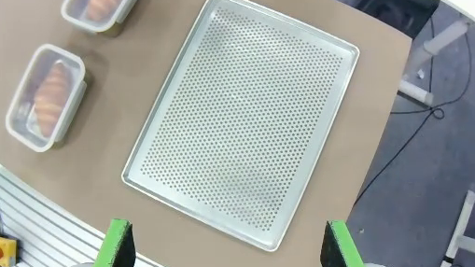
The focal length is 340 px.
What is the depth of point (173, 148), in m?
0.60
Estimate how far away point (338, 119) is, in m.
0.59
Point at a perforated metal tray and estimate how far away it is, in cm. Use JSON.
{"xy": [248, 113], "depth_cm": 60.3}
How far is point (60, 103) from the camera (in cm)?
60.1
